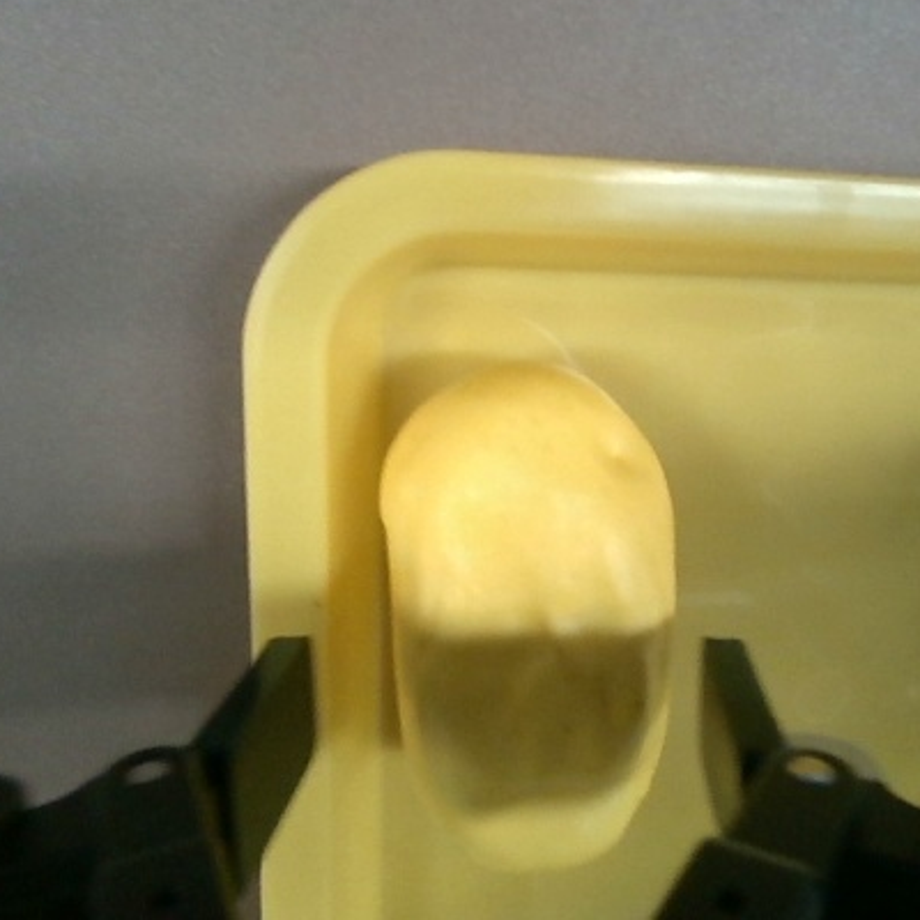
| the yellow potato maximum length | 9 centimetres. |
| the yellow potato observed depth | 15 centimetres. |
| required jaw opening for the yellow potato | 5 centimetres. |
